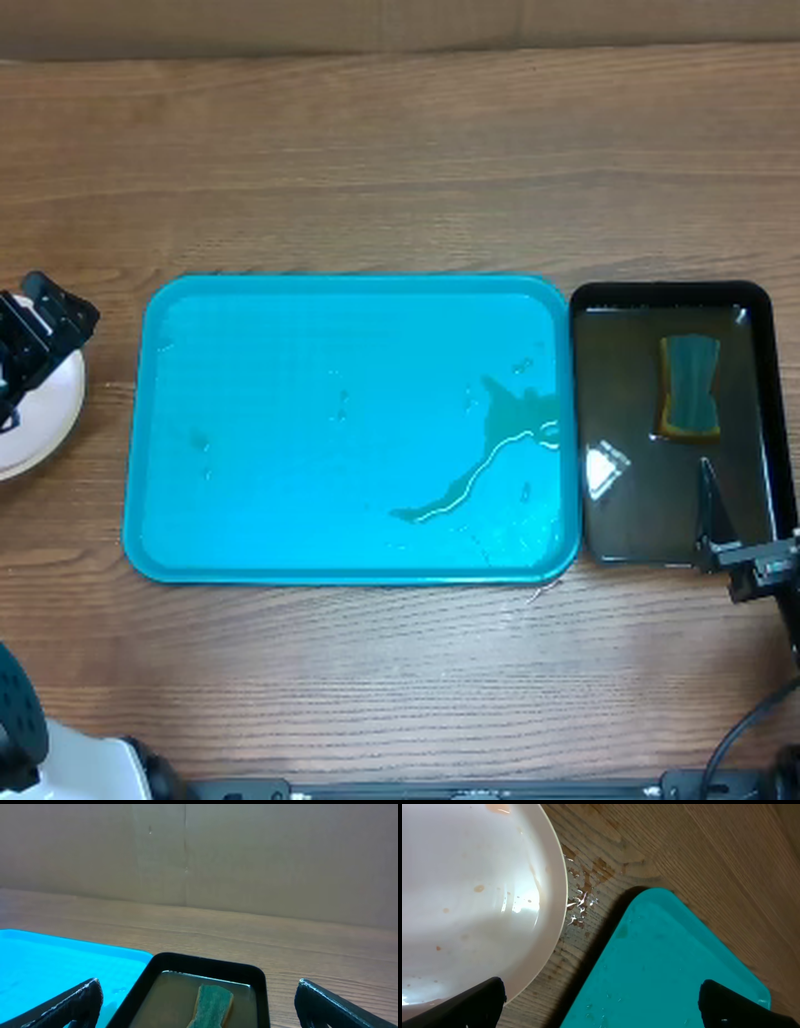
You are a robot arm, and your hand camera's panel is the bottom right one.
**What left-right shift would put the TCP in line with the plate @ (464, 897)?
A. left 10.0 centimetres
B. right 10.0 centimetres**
A

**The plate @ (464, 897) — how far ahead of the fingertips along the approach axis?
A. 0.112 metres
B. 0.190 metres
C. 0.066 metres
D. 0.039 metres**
C

